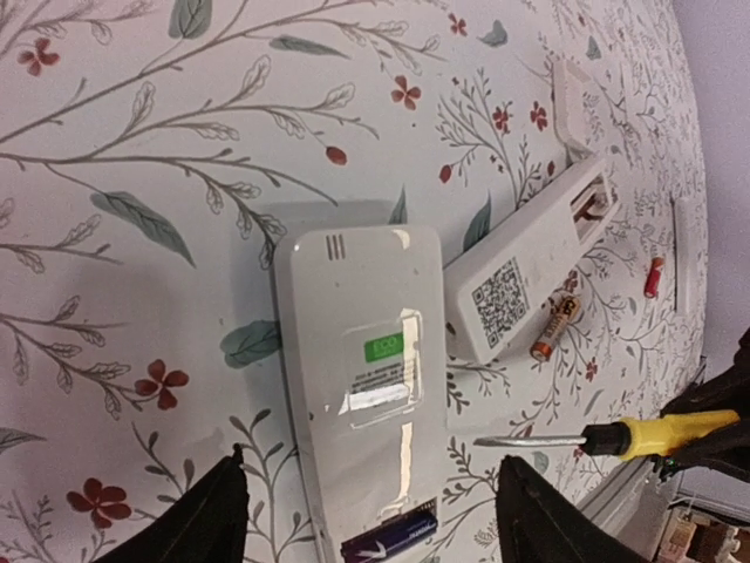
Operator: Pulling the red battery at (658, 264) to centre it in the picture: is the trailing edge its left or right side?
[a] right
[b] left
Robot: [a] right
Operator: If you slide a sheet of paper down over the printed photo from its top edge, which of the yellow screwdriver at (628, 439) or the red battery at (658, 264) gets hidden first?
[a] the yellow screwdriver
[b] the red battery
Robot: [b] the red battery
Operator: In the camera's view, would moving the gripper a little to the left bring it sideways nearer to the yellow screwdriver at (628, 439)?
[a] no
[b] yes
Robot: [a] no
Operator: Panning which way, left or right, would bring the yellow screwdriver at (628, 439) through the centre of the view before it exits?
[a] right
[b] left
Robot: [a] right
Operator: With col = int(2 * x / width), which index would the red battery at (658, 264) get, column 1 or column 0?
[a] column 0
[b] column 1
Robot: [b] column 1
